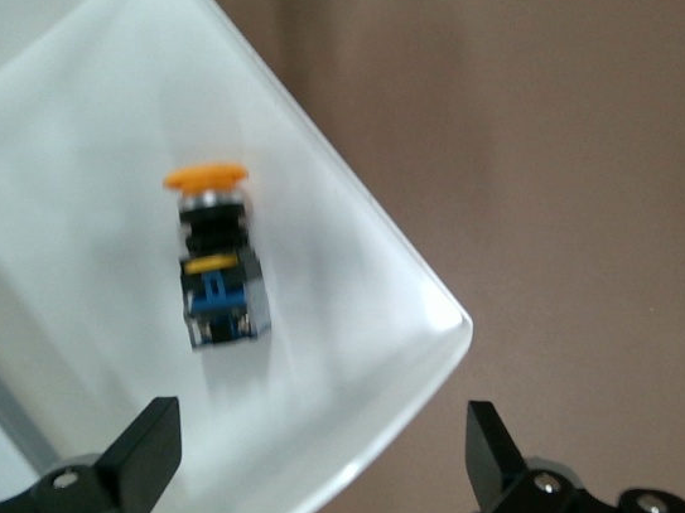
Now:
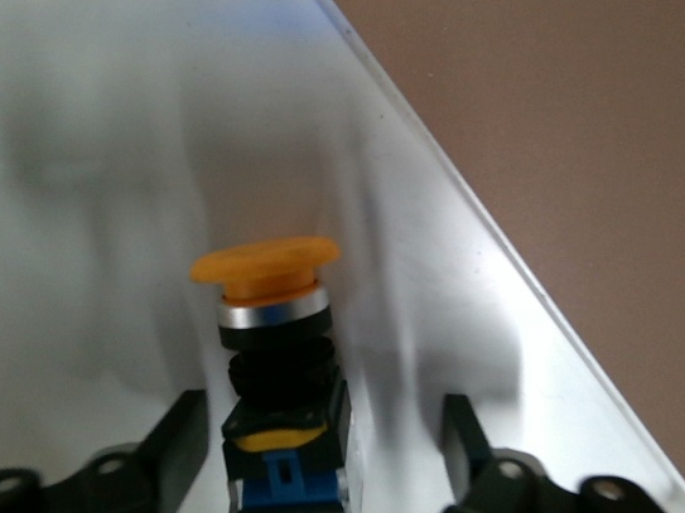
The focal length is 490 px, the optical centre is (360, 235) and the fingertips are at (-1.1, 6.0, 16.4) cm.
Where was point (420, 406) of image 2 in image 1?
[305, 282]
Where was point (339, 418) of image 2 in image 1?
[246, 261]
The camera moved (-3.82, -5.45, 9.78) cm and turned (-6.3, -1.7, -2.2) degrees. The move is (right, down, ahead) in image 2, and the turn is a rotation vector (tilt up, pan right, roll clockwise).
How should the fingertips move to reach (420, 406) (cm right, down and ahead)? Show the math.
Same point in image 1: (305, 282)
Lens distortion: small
Without the rotation = (305, 282) rotated by (6.3, 1.7, 2.2) degrees = (319, 226)
Shift in y = 226 - 406 = -180 px
Pixels from centre = 226 - 235 = -9 px
Depth = (focal length * move down - pixels from centre * move ahead) / shift = (490 * (-5.45) - (-9) * 9.78) / (-180) = (-2670.5 - (-88.02)) / (-180) = -2582.48 / (-180) = 14.3 cm
Right of the camera = (x - centre x) * depth / focal length = (420 - 360) * 14.3 / 490 = 1.8 cm
Down from the camera = (y - centre y) * depth / focal length = (406 - 235) * 14.3 / 490 = 5.0 cm
Offset = (right, down, depth) - fingertips = (1.8, 5.0, 14.3) - (-1.1, 6.0, 16.4) = (2.9, -1.0, -2.1) cm
Is that point where the fingertips would close? maybe
